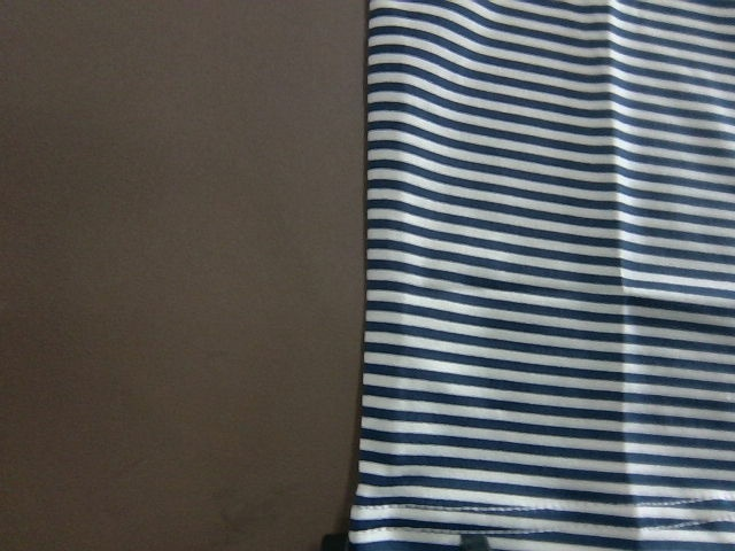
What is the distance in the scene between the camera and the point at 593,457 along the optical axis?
0.170 metres

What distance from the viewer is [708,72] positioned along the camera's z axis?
0.200m

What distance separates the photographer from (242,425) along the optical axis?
16.0 cm

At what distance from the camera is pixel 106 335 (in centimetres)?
15.9

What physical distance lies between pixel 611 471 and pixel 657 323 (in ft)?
0.169

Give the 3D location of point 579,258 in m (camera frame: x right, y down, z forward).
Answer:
(0.071, -0.007, 0.180)

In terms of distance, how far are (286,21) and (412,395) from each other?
0.129 metres

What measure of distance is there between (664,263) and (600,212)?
2.8 cm

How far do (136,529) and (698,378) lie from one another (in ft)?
0.603

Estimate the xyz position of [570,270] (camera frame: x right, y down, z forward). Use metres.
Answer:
(0.068, -0.003, 0.179)

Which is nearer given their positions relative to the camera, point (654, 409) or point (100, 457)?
point (100, 457)

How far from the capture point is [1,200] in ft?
0.524

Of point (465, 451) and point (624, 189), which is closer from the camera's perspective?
point (465, 451)

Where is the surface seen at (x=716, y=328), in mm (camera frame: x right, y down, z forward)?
(119, 17, 182)

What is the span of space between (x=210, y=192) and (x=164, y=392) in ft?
0.205

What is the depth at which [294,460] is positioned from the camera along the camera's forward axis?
0.160 metres

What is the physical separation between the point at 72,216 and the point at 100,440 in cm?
6.7

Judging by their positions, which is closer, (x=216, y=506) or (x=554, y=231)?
(x=216, y=506)

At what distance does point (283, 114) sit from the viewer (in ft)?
0.566

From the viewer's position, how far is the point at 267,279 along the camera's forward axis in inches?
6.55

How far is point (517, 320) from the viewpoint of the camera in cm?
17.4
